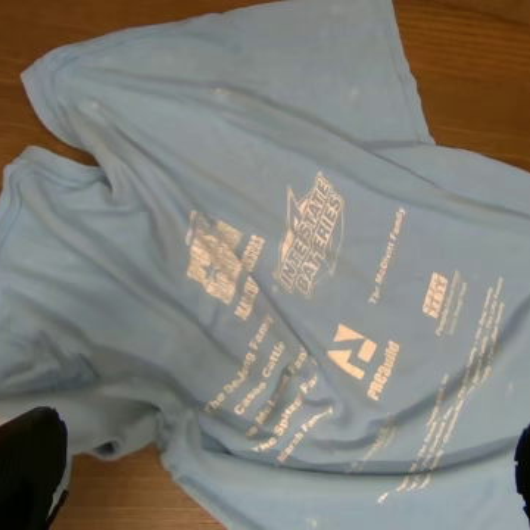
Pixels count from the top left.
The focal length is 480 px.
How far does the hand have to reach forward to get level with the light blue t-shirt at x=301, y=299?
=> ~29.9 centimeters
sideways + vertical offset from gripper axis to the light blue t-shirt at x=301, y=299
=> 0.5 centimeters to the right and 14.1 centimeters down
